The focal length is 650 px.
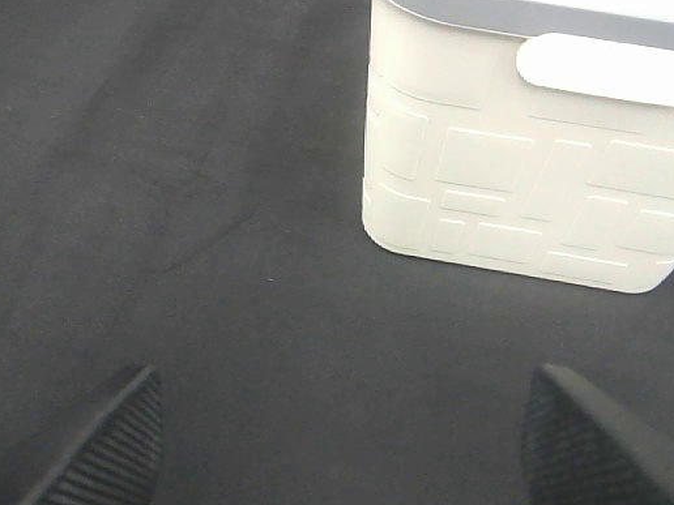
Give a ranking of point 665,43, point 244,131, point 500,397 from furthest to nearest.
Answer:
1. point 244,131
2. point 500,397
3. point 665,43

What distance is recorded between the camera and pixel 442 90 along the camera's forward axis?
321mm

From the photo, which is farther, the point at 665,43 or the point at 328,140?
the point at 328,140

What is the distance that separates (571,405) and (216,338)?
0.313 metres

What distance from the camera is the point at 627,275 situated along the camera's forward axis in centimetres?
42.3

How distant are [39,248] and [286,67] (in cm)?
25.7

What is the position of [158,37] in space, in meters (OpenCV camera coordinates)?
(-0.157, -0.190, 0.578)

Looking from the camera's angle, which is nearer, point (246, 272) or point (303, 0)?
point (246, 272)

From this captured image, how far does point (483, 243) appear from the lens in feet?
1.364

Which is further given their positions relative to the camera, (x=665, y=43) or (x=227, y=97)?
(x=227, y=97)

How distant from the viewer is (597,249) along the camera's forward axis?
406mm

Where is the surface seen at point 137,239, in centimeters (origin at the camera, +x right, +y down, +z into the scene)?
(-13.2, -0.9, 43.6)

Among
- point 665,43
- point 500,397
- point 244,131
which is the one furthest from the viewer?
point 244,131

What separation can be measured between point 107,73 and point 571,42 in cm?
38.9

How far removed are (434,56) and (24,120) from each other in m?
0.341

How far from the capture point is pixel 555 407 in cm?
10.7

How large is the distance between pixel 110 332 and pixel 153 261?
5.6 centimetres

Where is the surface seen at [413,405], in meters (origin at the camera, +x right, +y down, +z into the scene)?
(0.044, 0.088, 0.377)

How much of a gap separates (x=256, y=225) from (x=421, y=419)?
173 mm

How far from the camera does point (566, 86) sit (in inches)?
12.03

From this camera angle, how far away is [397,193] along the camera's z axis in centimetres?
38.9

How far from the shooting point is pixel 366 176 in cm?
40.6

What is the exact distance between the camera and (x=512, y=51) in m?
0.296
